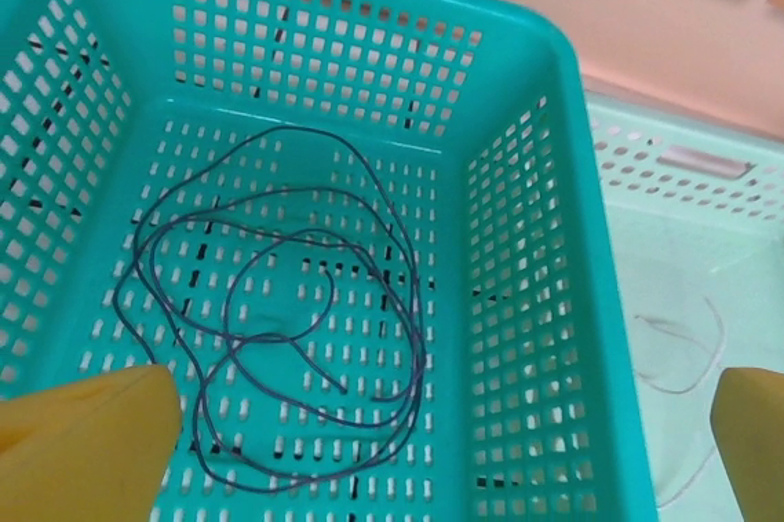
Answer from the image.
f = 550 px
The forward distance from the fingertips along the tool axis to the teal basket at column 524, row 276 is 0.153 m.
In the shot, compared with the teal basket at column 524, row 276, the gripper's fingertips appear lower.
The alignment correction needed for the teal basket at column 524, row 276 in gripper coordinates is 0.040 m right and 0.082 m down.
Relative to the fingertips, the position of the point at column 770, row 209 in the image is higher.
